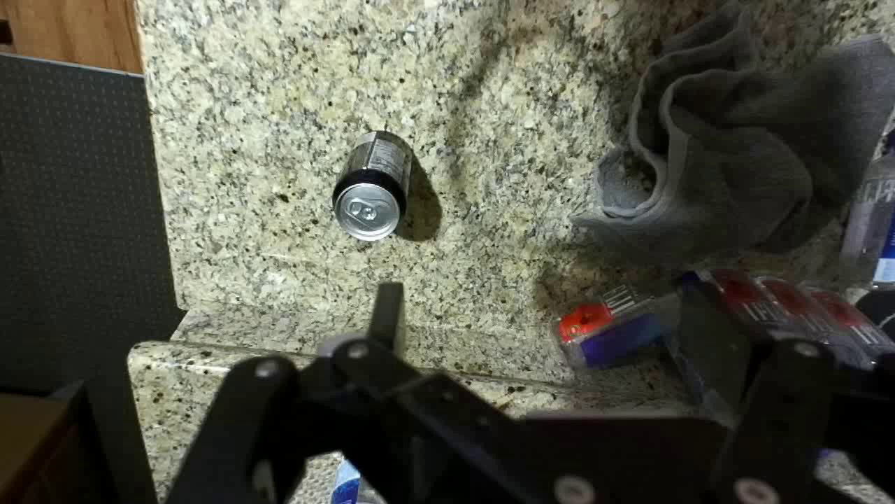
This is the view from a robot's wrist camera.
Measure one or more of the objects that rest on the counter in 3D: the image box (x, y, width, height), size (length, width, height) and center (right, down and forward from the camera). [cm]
- silver black soda can: [332, 131, 81, 110]; [6.5, 5.8, 12.1]; [-6.8, -7.2, 48.1] cm

